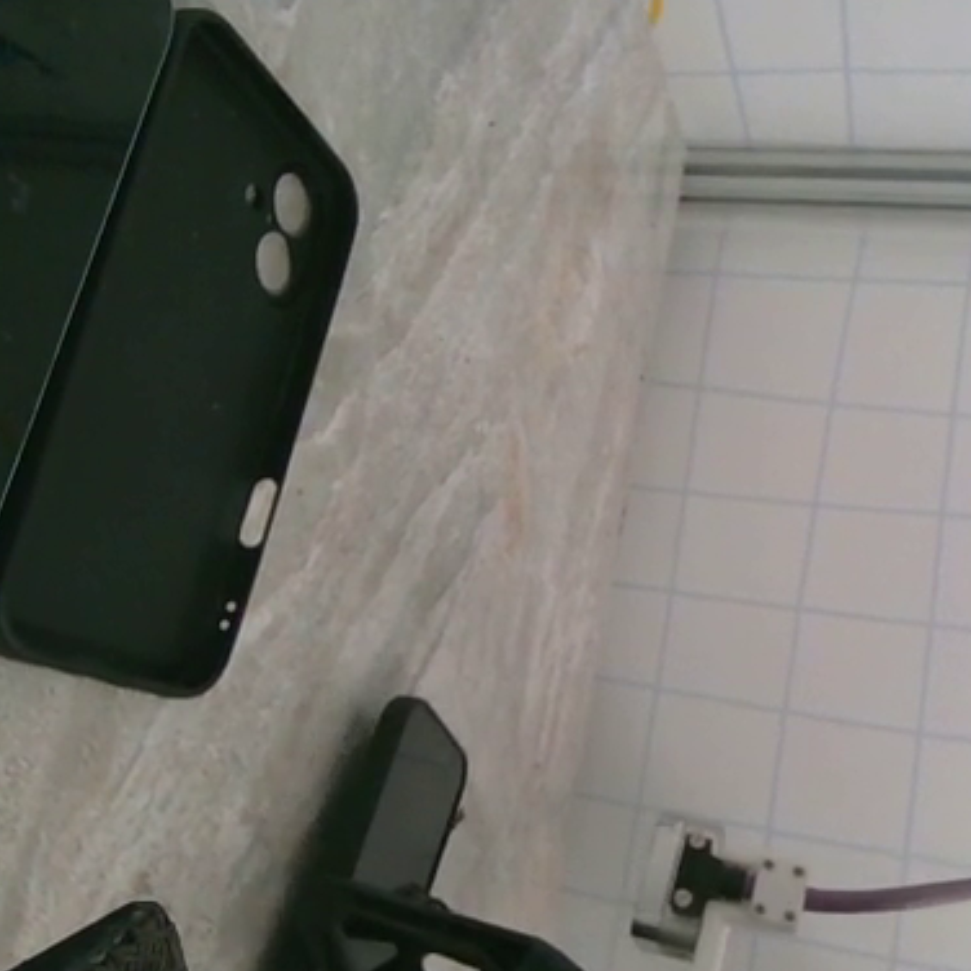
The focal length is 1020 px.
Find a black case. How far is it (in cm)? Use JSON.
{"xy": [117, 574], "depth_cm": 22.9}
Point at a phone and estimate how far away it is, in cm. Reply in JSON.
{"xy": [393, 807], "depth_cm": 34.8}
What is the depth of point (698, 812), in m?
0.671
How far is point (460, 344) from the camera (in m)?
0.387
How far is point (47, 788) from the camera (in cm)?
21.9
